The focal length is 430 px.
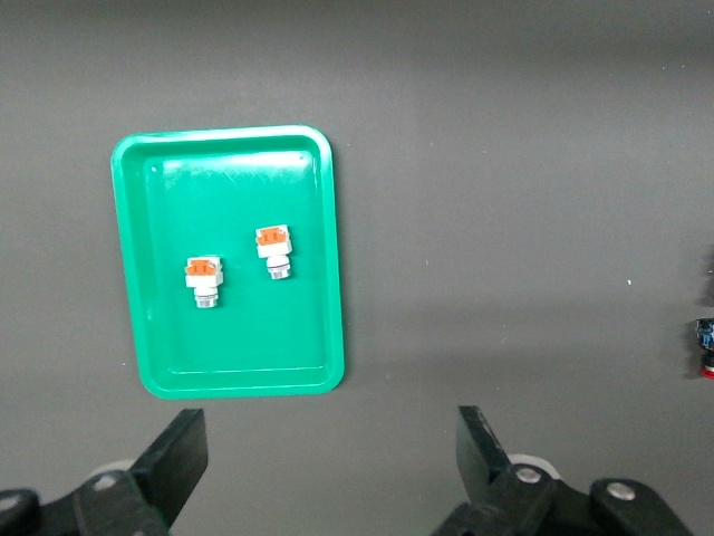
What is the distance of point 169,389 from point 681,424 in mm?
689

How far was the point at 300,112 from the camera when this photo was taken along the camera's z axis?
52.6 cm

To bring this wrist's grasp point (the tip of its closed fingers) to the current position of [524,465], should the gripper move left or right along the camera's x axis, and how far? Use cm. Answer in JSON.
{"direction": "right", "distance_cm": 5.3}

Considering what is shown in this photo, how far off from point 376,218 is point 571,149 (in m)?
0.26

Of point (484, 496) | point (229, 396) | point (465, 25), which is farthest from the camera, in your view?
point (229, 396)

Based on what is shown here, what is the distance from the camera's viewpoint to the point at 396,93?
0.52 m

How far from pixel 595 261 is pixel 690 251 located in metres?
0.12

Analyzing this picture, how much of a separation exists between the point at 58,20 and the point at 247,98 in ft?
0.79

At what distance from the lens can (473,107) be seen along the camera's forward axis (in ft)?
1.72

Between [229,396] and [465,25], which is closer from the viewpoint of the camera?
[465,25]

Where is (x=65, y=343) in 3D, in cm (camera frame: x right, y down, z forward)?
(-39.8, 9.5, 57.8)

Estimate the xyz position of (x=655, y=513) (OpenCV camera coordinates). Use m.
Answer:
(0.062, 0.051, 0.090)

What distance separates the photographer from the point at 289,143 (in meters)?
0.52

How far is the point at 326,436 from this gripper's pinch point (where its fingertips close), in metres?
0.46

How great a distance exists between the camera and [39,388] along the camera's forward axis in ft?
1.93

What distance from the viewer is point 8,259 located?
560mm

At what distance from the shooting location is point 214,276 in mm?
531

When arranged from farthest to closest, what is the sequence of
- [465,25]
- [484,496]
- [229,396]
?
[229,396] > [465,25] > [484,496]

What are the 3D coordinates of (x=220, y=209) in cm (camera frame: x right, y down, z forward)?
(-17.7, -8.0, 54.7)

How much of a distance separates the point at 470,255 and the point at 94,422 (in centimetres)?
56.2

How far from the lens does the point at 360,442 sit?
0.59 meters

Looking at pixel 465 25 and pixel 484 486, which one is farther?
pixel 465 25

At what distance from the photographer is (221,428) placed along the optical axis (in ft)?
1.95

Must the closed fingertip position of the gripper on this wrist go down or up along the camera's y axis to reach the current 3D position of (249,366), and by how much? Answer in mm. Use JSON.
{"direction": "down", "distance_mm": 63}

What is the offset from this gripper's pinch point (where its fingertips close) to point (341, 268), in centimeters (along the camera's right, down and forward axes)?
(-1.3, -6.8, 39.2)

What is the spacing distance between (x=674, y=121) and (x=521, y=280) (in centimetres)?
26.4

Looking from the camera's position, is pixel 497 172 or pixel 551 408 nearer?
pixel 497 172
